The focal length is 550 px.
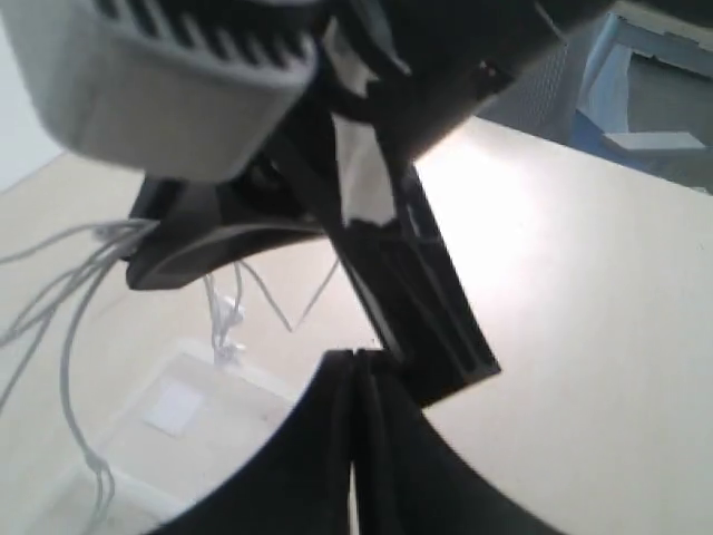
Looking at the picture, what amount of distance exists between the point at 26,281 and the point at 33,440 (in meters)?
0.13

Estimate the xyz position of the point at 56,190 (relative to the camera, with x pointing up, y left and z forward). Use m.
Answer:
(0.044, 0.250, 0.464)

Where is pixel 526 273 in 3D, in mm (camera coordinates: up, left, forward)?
(-28, -157, 502)

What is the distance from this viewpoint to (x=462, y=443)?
14.16 inches

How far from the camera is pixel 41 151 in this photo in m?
0.47

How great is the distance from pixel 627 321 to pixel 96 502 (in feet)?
1.39

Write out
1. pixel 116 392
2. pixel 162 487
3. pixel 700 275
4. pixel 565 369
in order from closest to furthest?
1. pixel 162 487
2. pixel 116 392
3. pixel 565 369
4. pixel 700 275

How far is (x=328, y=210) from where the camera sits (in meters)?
0.12

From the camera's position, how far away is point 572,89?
84.6 centimetres

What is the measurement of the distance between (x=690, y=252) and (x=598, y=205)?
10.1 centimetres

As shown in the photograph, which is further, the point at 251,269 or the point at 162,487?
the point at 251,269

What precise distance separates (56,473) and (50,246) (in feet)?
0.60

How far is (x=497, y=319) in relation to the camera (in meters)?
0.45

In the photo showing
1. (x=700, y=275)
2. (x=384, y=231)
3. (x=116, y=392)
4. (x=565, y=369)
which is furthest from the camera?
(x=700, y=275)

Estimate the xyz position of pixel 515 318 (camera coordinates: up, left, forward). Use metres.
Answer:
(-0.062, -0.133, 0.456)

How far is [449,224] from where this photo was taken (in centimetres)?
53.5

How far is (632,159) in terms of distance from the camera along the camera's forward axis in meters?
0.86

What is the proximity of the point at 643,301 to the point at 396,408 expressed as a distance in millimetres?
490

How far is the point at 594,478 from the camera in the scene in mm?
360

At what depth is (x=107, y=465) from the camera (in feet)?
1.00

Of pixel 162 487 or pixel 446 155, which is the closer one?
pixel 162 487

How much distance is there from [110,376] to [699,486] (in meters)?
0.39
